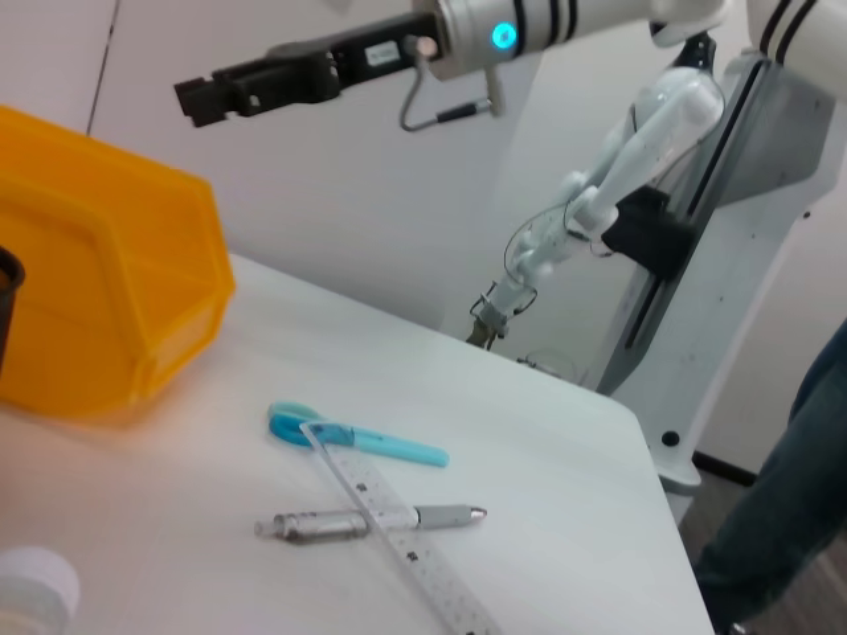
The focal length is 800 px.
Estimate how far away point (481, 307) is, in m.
2.07
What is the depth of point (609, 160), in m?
1.99
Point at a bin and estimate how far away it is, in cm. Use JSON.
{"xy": [93, 304], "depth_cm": 38.9}
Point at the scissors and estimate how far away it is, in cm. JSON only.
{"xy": [351, 437], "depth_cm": 50.3}
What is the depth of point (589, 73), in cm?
232.0
